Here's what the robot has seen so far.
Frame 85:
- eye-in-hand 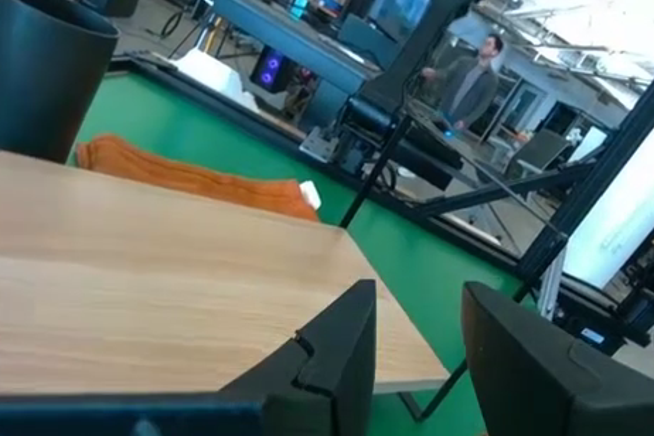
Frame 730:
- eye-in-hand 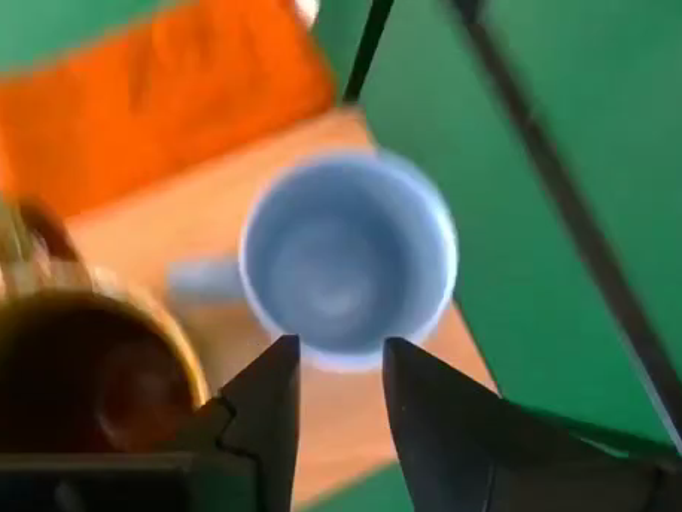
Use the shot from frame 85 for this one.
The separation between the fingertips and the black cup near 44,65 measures 36.0 cm.
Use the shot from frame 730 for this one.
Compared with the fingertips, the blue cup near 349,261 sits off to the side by 1.6 cm to the right.
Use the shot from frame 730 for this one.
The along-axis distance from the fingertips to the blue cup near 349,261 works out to 14.4 cm.
